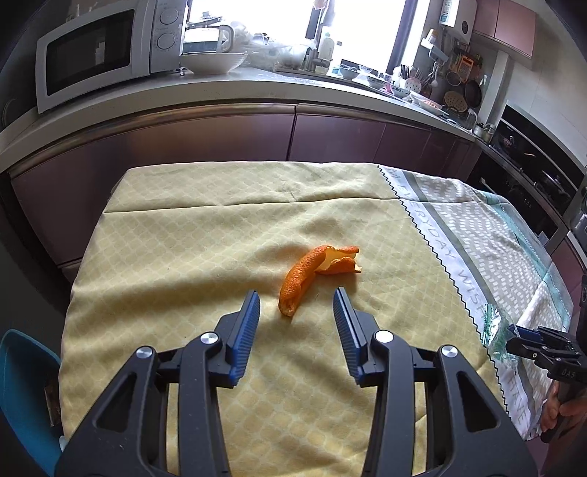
* **the white bowl at (213, 61) distance from viewpoint:** 15.8 in
* **the point at (184, 196) distance from viewpoint:** 8.3 in
* **the orange peel at (310, 273) distance from viewpoint:** 6.4 in
* **the yellow tablecloth at (176, 257) distance from viewpoint:** 6.4 in
* **the point at (208, 213) distance from viewpoint:** 7.9 in
* **the kitchen counter at (257, 95) distance from viewpoint:** 15.6 in
* **the orange peel at (310, 273) distance from the kitchen counter at (257, 95):** 16.0 in
* **depth at the point at (276, 126):** 18.6 in
